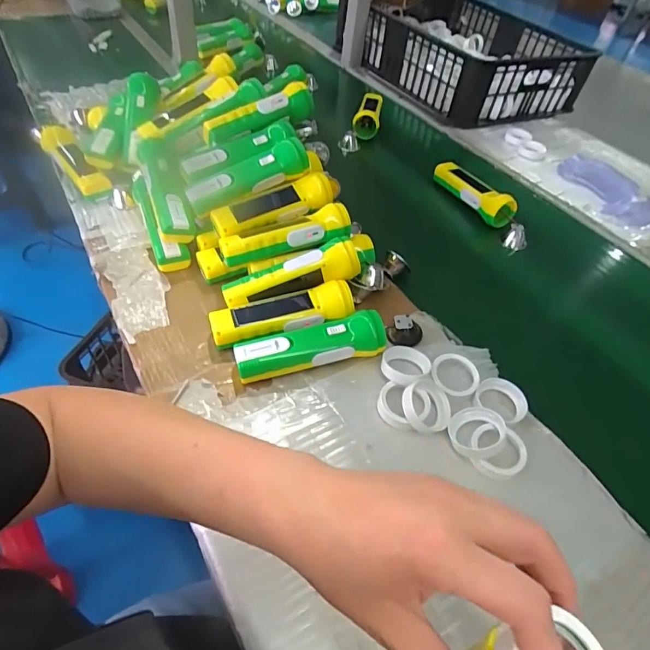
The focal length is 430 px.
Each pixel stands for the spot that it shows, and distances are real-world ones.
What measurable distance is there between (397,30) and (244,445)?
3.572 ft

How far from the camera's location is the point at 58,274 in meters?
1.730

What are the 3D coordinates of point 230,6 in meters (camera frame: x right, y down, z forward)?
(-0.353, -1.195, 1.625)

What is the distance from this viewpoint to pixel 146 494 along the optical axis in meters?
0.264

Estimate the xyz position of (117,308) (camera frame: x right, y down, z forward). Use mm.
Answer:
(-251, -20, 523)

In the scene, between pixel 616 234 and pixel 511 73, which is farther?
pixel 511 73

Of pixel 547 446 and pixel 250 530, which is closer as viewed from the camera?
pixel 250 530

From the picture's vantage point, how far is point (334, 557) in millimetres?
198

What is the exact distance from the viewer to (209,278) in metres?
0.549

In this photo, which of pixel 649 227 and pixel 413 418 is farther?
pixel 649 227

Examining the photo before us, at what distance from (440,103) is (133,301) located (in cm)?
82.0

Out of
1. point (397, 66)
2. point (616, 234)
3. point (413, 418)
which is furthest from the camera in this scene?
point (397, 66)

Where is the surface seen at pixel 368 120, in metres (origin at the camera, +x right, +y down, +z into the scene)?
(0.090, -0.417, 0.887)

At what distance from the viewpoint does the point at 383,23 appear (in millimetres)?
1077

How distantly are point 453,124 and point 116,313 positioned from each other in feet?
2.724

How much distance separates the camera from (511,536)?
19.9cm

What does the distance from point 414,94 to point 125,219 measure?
77.0 centimetres

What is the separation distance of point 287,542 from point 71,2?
1.611m

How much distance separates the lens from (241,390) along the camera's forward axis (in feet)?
1.510

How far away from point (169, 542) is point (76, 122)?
0.728 metres

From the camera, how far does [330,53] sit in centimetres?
121.2

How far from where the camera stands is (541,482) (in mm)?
410

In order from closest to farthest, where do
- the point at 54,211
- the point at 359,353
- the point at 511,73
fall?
the point at 359,353 → the point at 511,73 → the point at 54,211
